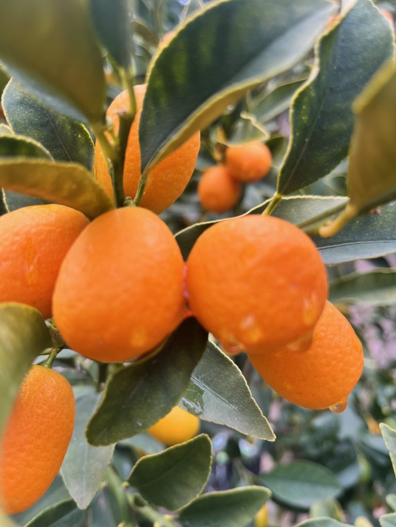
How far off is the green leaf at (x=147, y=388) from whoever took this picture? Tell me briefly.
166 millimeters, roughly.
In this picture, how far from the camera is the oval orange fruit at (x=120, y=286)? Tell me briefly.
Close to 139 millimeters.
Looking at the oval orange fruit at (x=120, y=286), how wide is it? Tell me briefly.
28 millimeters or so.
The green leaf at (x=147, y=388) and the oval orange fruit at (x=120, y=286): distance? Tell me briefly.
Best guess: 38 millimeters.
